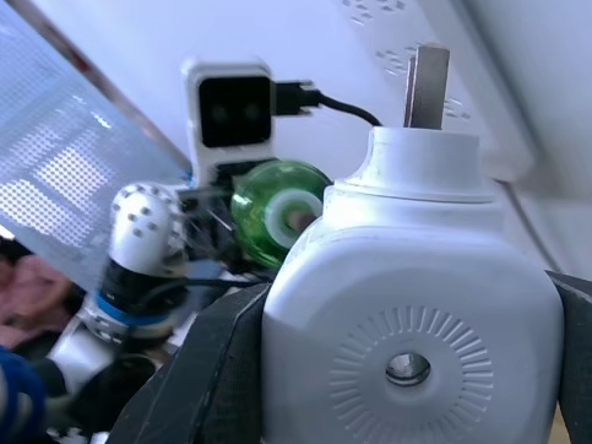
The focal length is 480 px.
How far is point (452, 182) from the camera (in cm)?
8.9
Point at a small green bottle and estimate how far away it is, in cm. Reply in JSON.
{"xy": [278, 199], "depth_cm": 23.1}
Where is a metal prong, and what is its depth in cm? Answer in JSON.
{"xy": [428, 74], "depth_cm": 9.6}
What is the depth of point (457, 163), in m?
0.089
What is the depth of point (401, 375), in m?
0.091
